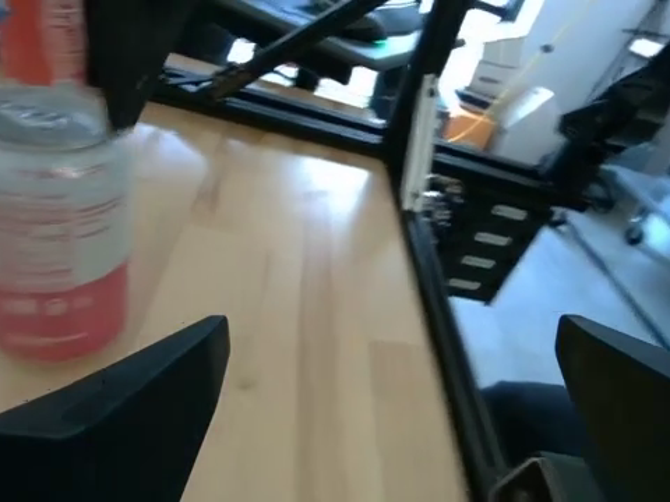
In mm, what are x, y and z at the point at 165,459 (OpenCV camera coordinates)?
(-30, 36, 79)

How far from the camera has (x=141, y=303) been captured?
27.6 centimetres

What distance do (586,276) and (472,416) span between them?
2.18m

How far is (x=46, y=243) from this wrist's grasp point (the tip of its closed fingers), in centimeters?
14.9

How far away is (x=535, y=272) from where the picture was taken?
6.585 ft

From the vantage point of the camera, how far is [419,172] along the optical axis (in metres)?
0.47

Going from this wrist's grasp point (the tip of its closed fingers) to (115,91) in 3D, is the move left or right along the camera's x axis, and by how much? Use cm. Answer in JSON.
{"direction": "left", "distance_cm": 9.3}

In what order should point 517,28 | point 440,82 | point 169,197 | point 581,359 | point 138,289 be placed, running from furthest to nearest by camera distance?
point 517,28 > point 440,82 > point 169,197 > point 138,289 > point 581,359

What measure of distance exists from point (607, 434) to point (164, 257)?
28.7 cm

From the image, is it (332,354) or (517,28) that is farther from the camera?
(517,28)

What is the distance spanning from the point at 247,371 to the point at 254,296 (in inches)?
2.47

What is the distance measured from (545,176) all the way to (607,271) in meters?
1.99

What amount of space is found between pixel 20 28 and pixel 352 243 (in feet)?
1.07

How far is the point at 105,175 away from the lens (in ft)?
0.60

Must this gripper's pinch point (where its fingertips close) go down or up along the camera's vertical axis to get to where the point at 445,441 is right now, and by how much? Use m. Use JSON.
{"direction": "down", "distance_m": 0.090}

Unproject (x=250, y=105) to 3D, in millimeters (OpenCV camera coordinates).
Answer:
(-96, -167, 520)

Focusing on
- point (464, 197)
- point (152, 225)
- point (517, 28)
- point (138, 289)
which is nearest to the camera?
point (138, 289)

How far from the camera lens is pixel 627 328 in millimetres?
1871

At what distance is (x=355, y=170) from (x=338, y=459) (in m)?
0.34

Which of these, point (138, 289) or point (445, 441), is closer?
point (445, 441)

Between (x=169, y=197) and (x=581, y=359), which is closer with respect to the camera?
(x=581, y=359)

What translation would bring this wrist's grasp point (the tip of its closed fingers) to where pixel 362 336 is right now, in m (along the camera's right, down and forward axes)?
(0.006, 0.038, 0.198)

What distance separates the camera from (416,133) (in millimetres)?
480

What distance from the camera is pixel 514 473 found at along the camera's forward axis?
212 mm

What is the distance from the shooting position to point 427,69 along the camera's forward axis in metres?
0.48

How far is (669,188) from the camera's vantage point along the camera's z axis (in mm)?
2360

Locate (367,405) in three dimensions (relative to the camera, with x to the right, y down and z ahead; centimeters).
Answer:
(1.9, 9.1, 26.4)
